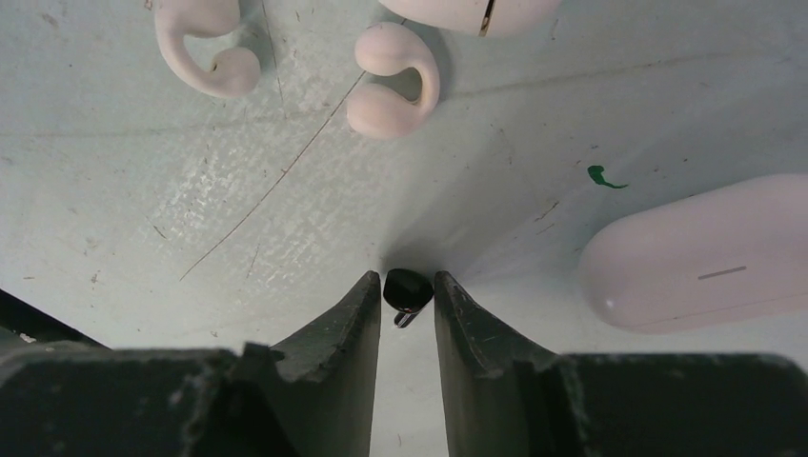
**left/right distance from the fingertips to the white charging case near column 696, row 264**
Right 7.3cm

